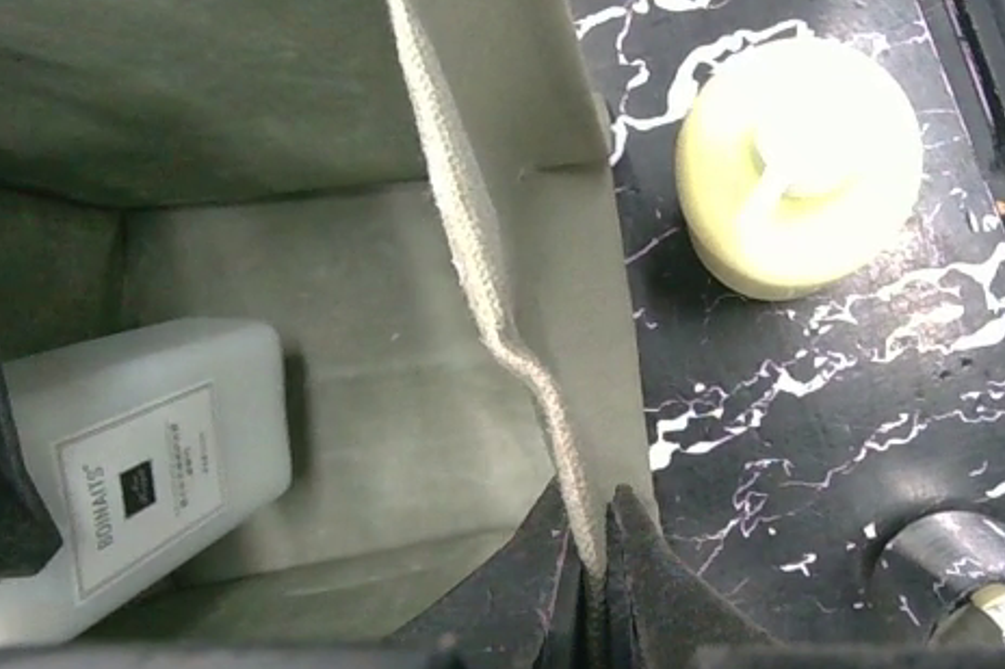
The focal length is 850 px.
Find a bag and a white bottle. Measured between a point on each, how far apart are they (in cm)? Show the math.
Bag: at (193, 61), depth ≈ 22.2 cm
White bottle: at (154, 425), depth ≈ 26.9 cm
Offset across the image ≈ 10.4 cm
Depth offset = 26.9 - 22.2 = 4.7 cm
Total distance = √(offset across the image² + depth offset²) = √(10.4² + 4.7²) = 11.4 cm
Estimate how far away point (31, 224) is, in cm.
32.3
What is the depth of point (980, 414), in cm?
36.7
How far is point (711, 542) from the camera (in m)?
0.39
